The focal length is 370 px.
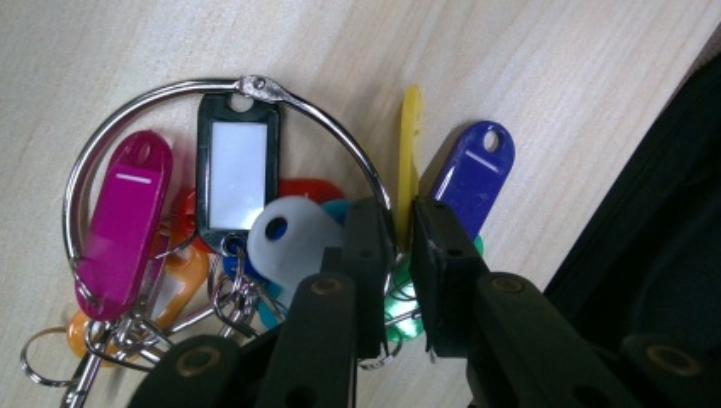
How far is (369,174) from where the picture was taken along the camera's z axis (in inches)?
3.95

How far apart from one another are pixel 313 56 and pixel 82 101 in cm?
6.0

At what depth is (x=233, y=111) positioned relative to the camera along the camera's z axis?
0.099 metres

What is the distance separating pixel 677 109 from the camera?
18.5cm

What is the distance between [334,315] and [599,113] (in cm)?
11.6

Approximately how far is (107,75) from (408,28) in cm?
8.1

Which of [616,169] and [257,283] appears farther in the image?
[616,169]

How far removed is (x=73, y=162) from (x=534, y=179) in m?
0.138

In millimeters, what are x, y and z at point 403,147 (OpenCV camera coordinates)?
(11, -15, 97)

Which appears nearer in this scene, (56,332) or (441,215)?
(441,215)

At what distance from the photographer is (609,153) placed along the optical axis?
5.03 inches

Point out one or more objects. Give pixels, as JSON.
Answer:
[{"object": "key ring", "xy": [230, 181]}]

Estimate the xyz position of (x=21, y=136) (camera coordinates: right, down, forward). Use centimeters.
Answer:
(-8.6, -1.7, 9.3)

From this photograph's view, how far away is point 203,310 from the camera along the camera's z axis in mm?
115

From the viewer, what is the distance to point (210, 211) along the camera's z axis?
0.099m

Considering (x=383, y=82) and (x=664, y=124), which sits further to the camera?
(x=664, y=124)

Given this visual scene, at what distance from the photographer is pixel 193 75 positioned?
3.82 inches

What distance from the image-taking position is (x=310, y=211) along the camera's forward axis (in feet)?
0.285
